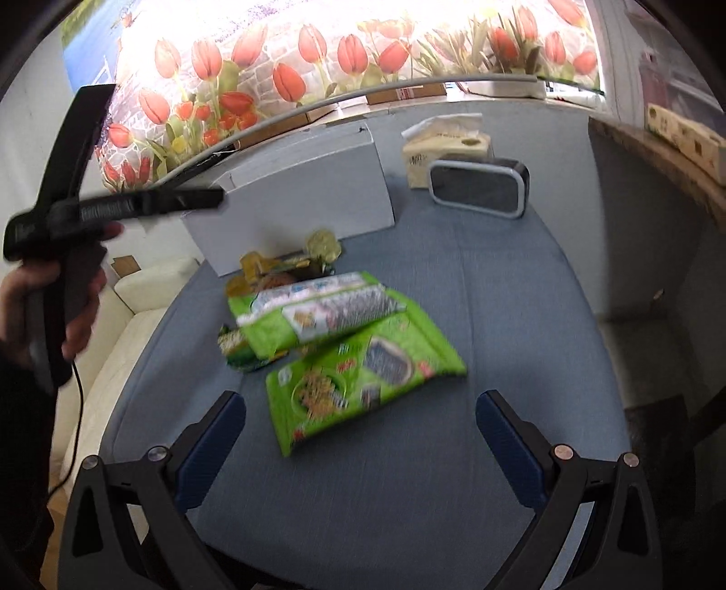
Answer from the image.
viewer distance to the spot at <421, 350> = 8 in
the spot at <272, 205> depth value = 13 in
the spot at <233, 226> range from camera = 13 in
